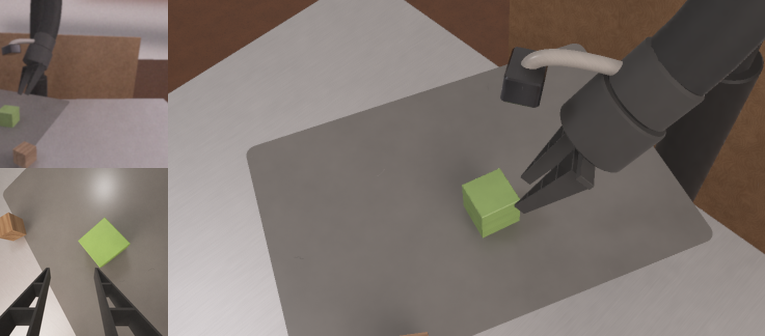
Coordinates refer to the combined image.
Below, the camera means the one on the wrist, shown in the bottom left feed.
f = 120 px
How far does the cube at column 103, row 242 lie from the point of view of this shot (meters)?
0.155 meters

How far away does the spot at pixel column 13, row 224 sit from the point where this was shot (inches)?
8.2 inches

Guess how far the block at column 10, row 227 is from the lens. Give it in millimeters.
204 millimeters

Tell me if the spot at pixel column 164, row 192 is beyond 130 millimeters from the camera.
yes

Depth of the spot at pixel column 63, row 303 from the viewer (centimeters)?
20.8 centimeters

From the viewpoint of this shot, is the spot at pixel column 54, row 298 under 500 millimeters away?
yes

